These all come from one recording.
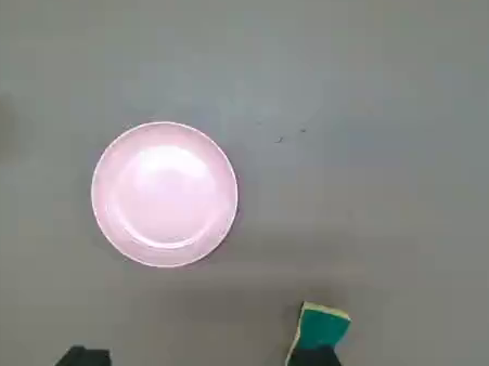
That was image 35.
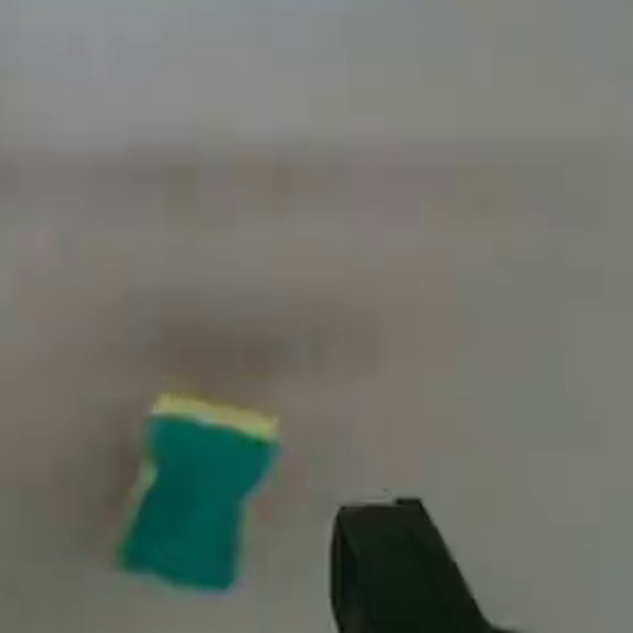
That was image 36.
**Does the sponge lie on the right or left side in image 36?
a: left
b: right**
a: left

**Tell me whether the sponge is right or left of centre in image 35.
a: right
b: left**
a: right

